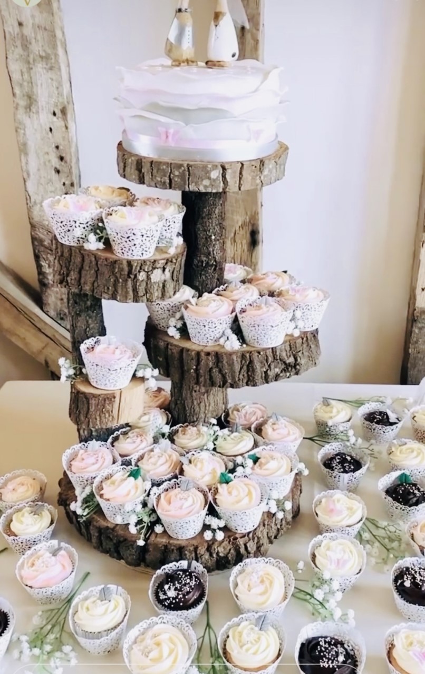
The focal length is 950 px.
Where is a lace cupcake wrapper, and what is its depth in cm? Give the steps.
Pixel: (257, 563)
Opposite edges: (231, 573), (291, 594)
Apparent size = sqrt((291 - 231)^2 + (594 - 573)^2) = 64 px
Real size: about 7.5 cm
Depth = focal length * real size / apparent size = 950 * 7.5 / 64 = 111.3 cm
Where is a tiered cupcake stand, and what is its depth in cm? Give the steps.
Pixel: (171, 353)
Opposite edges: (167, 561), (184, 164)
Apparent size = sqrt((184 - 167)^2 + (561 - 164)^2) = 397 px
Real size: about 48.9 cm
Depth = focal length * real size / apparent size = 950 * 48.9 / 397 = 117.0 cm
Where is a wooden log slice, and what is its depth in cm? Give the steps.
Pixel: (173, 546)
Opposite edges: (78, 532), (279, 536)
Apparent size = sqrt((279 - 78)^2 + (536 - 532)^2) = 201 px
Real size: about 24.4 cm
Depth = focal length * real size / apparent size = 950 * 24.4 / 201 = 115.3 cm
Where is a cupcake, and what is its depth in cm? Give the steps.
Pixel: (99, 618)
Opposite edges: (90, 652), (110, 585)
Apparent size = sqrt((110 - 90)^2 + (652 - 585)^2) = 70 px
Real size: about 7.9 cm
Depth = focal length * real size / apparent size = 950 * 7.9 / 70 = 107.2 cm
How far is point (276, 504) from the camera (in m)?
1.19
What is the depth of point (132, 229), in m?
1.09
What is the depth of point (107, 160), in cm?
154.0
